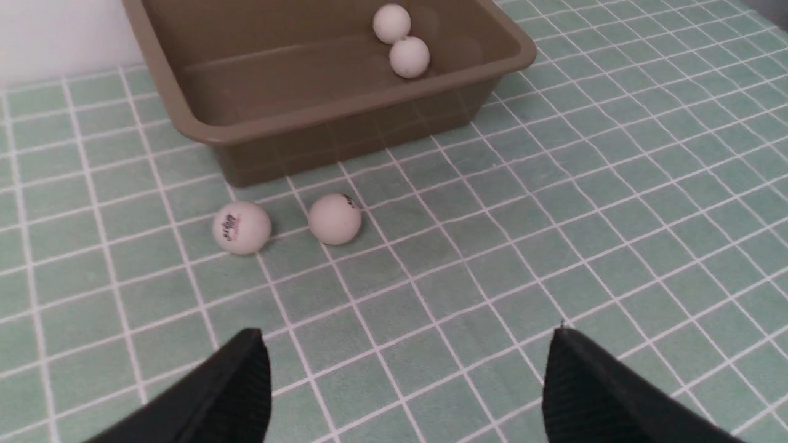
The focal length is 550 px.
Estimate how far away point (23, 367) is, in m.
0.337
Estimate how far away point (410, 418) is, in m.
0.355
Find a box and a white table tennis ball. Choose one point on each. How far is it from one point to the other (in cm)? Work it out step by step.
Box: pixel (283, 91), depth: about 53.2 cm
White table tennis ball: pixel (242, 222), depth: about 38.5 cm
Offset across the image: about 12.7 cm
Depth offset = 53.2 - 38.5 = 14.7 cm
Distance = sqrt(offset across the image^2 + depth offset^2) = sqrt(12.7^2 + 14.7^2) = 19.4 cm
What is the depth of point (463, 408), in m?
0.364
